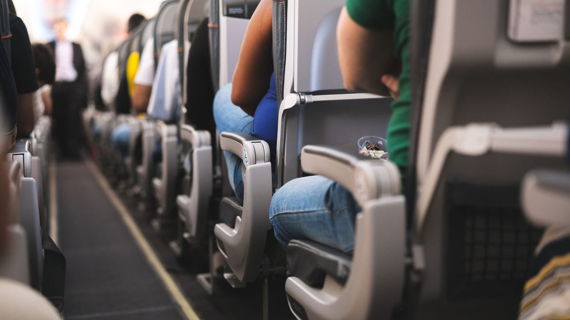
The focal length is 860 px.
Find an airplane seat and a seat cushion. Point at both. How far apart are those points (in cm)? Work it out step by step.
Airplane seat: pixel (36, 234), depth ≈ 238.4 cm
Seat cushion: pixel (317, 262), depth ≈ 229.1 cm
Difference in the image plane ≈ 78.2 cm
Depth difference = 238.4 - 229.1 = 9.3 cm
Total distance = sqrt(difference in the image plane^2 + depth difference^2) = sqrt(78.2^2 + 9.3^2) = 78.8 cm
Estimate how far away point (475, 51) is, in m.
1.931
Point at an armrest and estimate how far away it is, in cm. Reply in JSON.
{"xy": [353, 172], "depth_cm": 206.8}
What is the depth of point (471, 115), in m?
2.002
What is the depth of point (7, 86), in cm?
258.6
